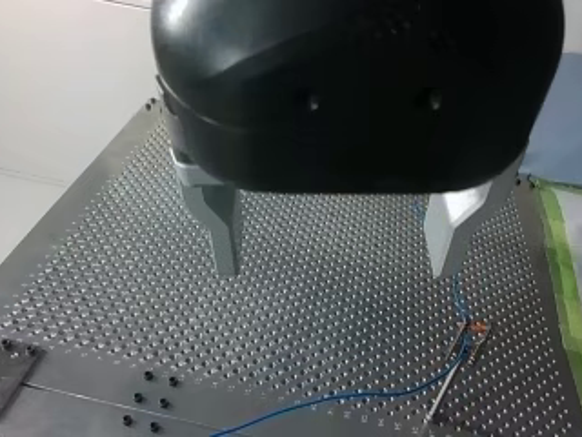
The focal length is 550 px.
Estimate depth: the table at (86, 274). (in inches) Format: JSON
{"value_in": 30.1}
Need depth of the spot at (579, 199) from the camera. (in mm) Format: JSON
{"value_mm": 1100}
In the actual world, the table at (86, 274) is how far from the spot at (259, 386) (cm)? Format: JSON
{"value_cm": 29.5}
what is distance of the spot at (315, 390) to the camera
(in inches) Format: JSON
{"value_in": 26.0}
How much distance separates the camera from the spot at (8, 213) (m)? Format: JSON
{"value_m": 1.897}
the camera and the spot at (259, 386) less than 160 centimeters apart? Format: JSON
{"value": true}
